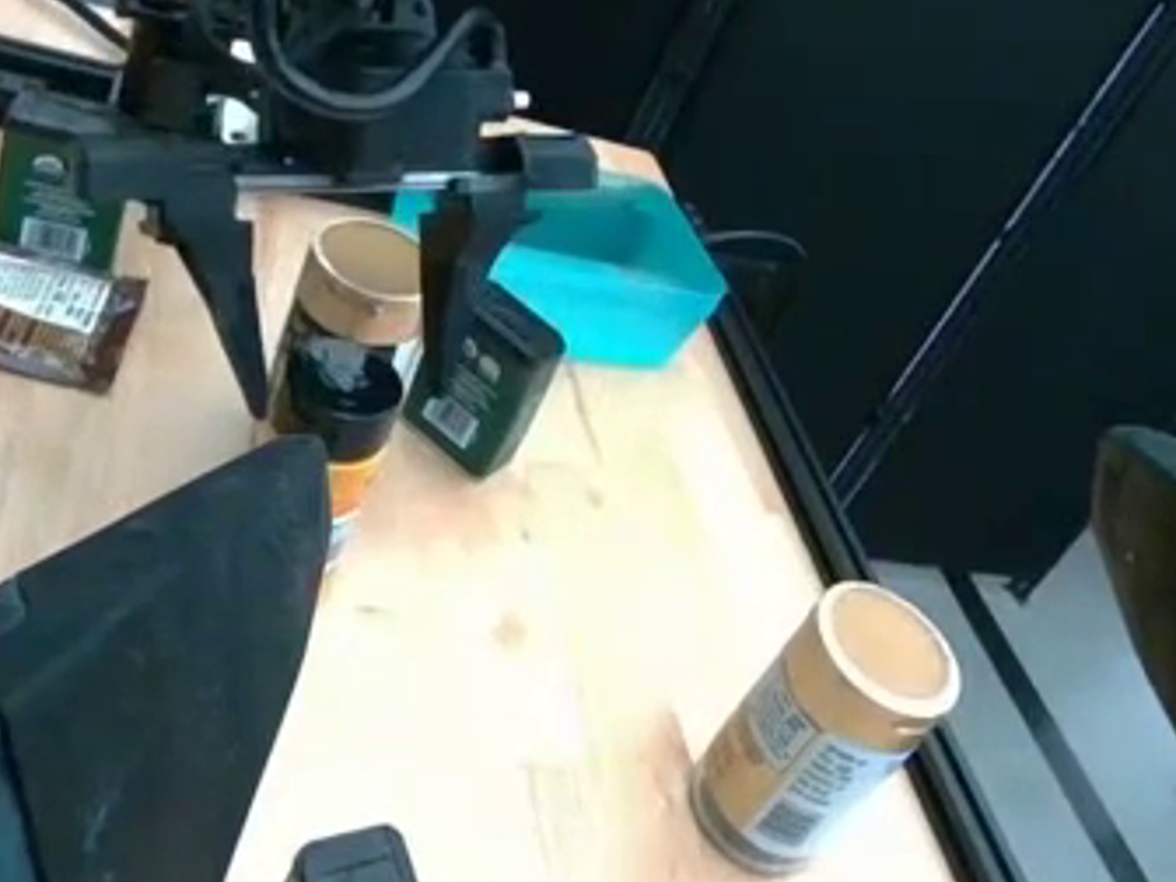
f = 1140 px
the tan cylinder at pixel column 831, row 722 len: 12cm
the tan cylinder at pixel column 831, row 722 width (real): 5cm
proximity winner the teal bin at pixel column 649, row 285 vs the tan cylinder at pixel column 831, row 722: the tan cylinder
